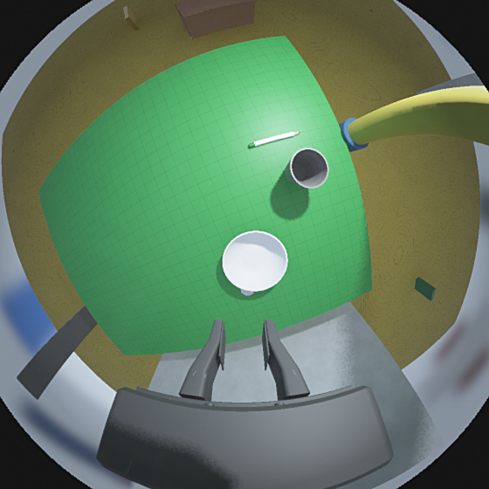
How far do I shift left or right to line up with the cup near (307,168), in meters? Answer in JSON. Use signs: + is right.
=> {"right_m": 0.152}
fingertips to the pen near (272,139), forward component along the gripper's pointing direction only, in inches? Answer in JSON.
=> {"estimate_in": 13.6}
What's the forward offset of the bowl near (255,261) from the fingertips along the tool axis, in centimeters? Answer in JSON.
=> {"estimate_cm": 31.1}
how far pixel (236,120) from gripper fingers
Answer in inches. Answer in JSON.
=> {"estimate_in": 17.0}
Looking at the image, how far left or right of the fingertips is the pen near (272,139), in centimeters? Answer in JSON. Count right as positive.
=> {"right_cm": 6.9}
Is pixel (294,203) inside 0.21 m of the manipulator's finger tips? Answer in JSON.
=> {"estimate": false}
